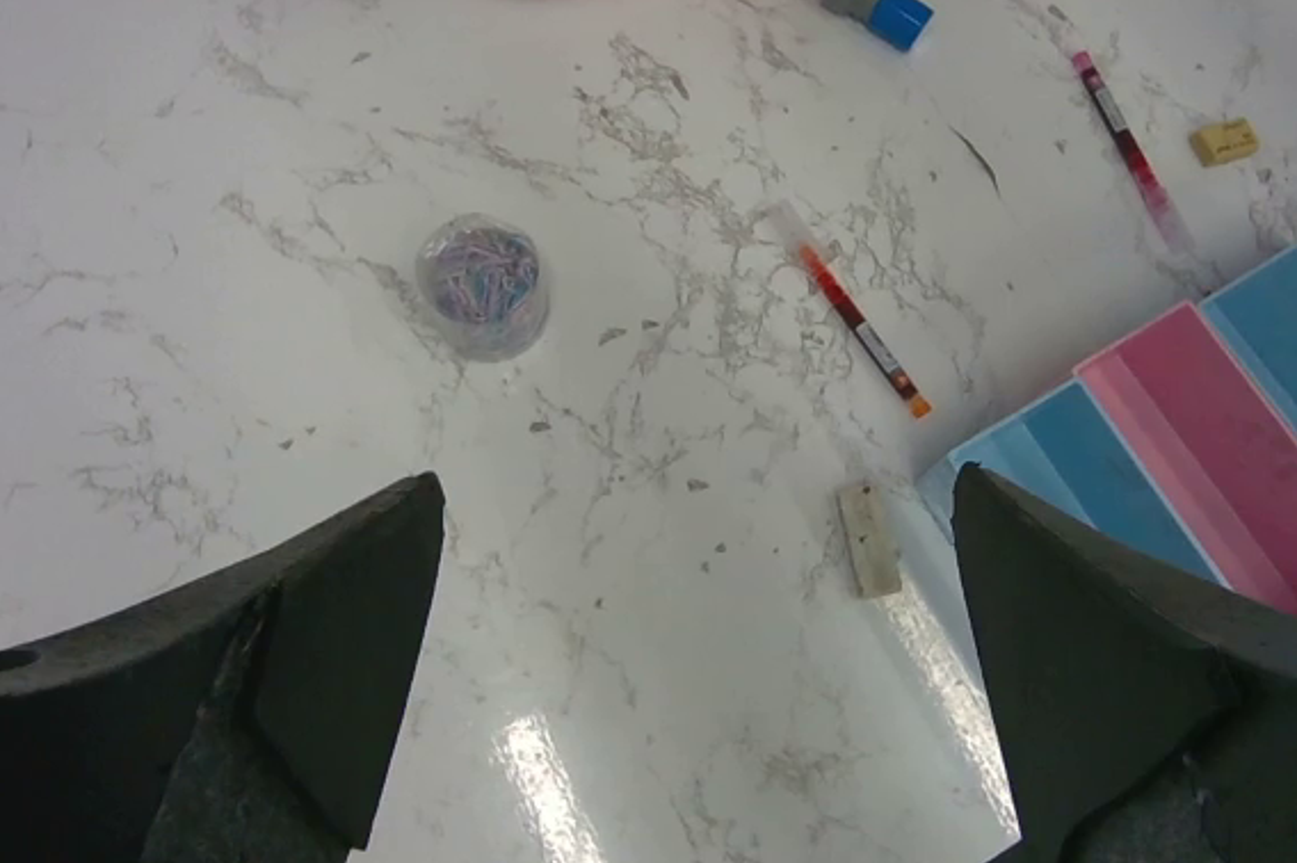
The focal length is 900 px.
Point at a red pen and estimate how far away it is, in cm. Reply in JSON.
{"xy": [1158, 204], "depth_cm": 52.6}
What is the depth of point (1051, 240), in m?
0.514
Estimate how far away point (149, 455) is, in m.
0.438
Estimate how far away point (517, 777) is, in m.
0.404
